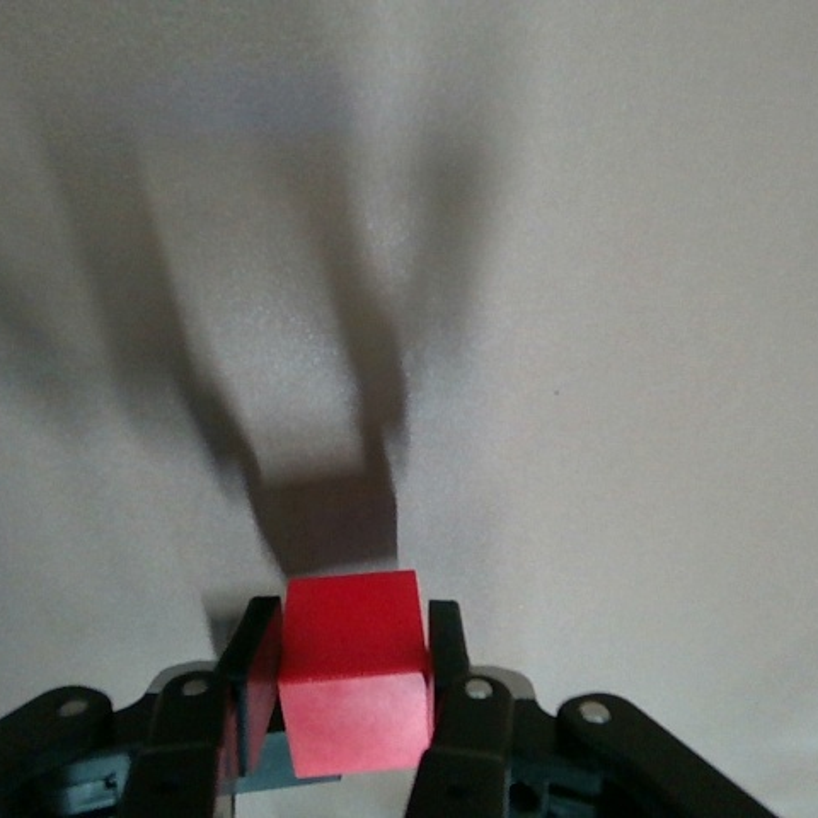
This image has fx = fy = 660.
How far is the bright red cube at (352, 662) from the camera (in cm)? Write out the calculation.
Real span ≈ 4.6 cm
Edges: (345, 575), (362, 770)
Span in the image = √((362 − 345)² + (770 − 575)²) = 196 px
Distance from the camera = focal length × real span / span in the image = 660 × 4.6 / 196 = 15.5 cm
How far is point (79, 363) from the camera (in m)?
0.150
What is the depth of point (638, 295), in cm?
16.0
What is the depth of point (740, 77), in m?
0.133
